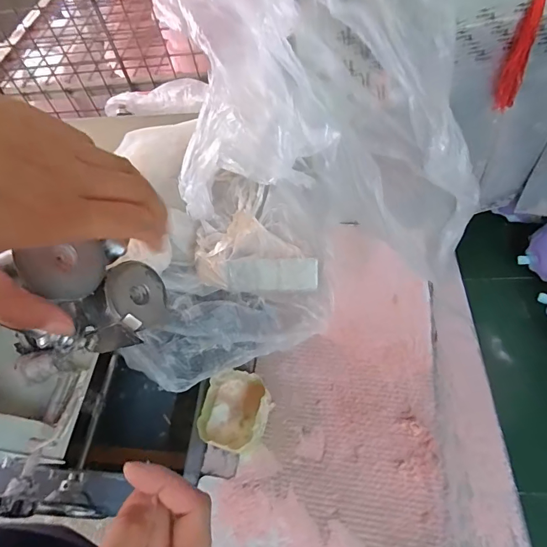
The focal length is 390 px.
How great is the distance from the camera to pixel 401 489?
463 mm

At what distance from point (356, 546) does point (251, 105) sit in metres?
0.485

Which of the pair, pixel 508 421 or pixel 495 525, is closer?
pixel 495 525

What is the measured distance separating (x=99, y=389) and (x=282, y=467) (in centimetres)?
26.7

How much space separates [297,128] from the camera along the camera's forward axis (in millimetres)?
348

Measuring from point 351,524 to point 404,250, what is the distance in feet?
1.068

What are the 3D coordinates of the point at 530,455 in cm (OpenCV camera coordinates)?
(33.2, 23.5, 50.1)

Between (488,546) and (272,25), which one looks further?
(488,546)

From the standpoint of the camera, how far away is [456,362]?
556 mm

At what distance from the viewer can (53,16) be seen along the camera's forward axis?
89.4cm

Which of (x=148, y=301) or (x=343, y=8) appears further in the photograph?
(x=343, y=8)

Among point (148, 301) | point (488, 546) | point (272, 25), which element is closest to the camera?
point (148, 301)

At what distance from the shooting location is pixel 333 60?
42.1 centimetres

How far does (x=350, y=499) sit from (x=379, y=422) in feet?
0.324

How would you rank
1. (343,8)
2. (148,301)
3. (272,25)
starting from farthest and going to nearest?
(343,8), (272,25), (148,301)

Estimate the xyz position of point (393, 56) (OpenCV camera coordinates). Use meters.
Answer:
(0.112, -0.203, 0.363)

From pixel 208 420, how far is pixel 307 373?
150 millimetres

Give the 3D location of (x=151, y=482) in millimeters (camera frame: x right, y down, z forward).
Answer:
(-67, 115, 213)

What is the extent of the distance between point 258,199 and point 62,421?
10.53 inches

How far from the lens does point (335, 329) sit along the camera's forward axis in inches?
22.73

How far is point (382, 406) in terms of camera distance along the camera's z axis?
1.692ft

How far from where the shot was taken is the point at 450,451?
0.496m

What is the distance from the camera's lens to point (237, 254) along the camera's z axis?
34.7 cm
